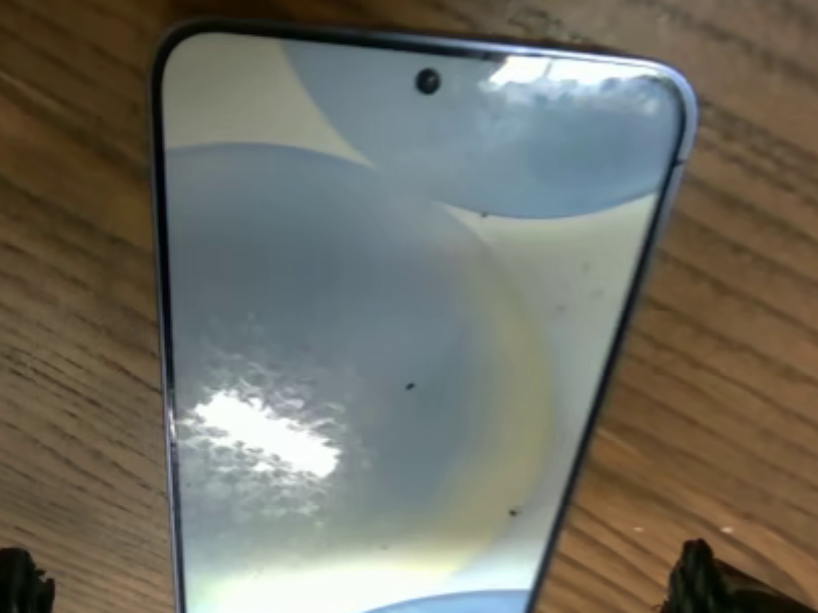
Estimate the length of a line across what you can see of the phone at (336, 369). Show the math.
True size ≈ 7.5 cm
Edge pixels: (163, 367), (607, 373)
Size in the image = sqrt((607 - 163)^2 + (373 - 367)^2) = 444 px
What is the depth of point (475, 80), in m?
0.090
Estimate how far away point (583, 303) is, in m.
0.106
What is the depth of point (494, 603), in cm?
13.8
